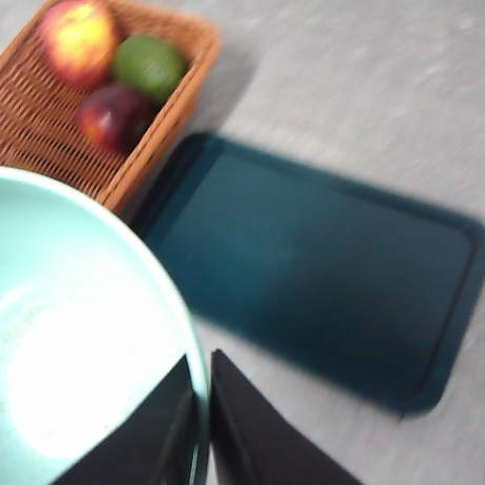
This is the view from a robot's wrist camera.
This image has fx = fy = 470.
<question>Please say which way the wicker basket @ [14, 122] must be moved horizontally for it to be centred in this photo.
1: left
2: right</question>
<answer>2</answer>
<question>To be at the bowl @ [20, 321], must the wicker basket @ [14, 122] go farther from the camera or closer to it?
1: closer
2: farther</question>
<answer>1</answer>
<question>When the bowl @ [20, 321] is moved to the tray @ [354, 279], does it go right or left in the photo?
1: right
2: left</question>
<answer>1</answer>
